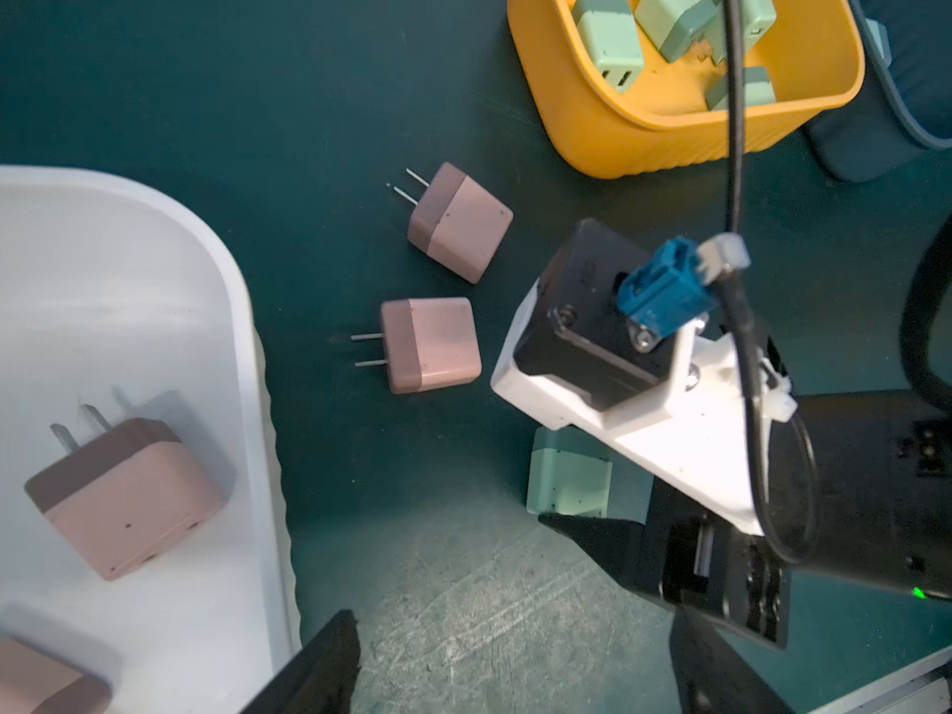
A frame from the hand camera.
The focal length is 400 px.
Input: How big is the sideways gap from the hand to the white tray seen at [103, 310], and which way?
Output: left 17.8 cm
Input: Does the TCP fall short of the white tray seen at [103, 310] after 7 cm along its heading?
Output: yes
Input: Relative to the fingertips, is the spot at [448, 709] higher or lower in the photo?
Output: lower
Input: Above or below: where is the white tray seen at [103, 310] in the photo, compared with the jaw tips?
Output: above
